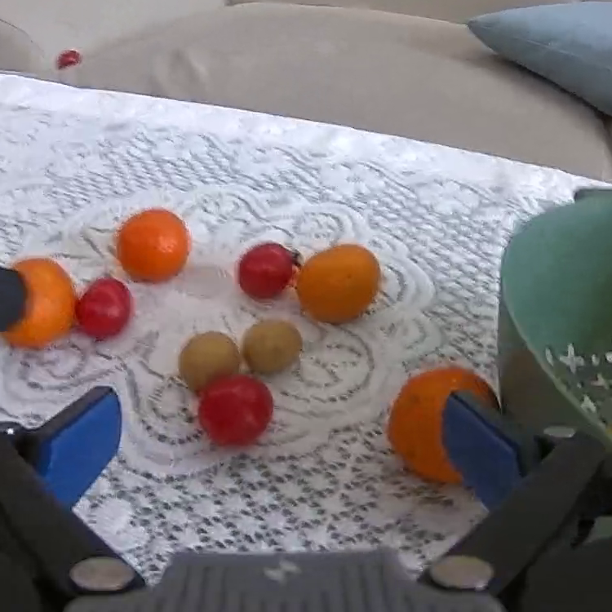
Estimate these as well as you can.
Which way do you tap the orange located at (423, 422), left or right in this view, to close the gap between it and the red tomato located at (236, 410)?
left
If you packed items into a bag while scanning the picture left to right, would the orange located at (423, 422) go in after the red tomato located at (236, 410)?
yes
